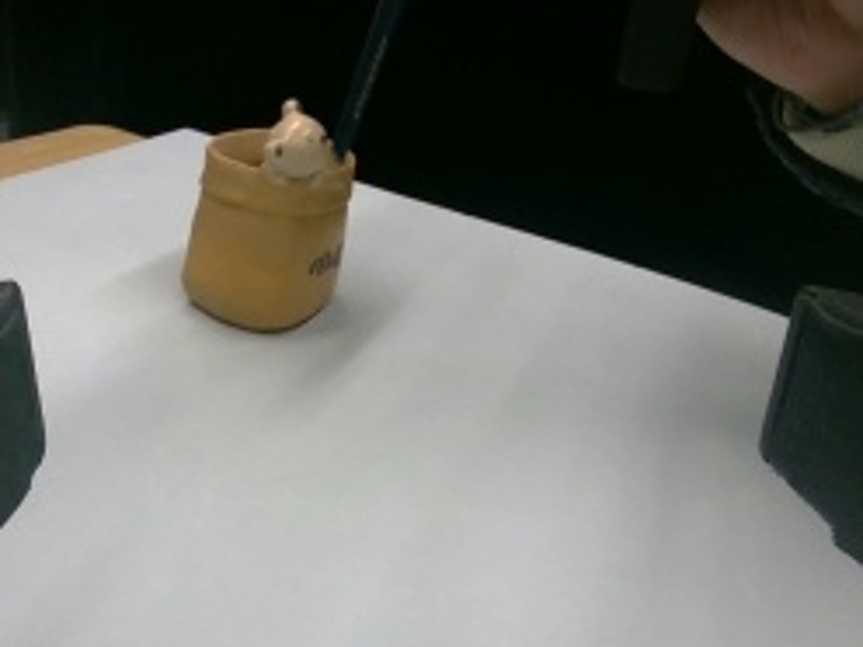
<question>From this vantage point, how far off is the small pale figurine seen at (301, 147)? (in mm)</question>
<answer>318</answer>
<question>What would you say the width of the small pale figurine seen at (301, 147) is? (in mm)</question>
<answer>31</answer>
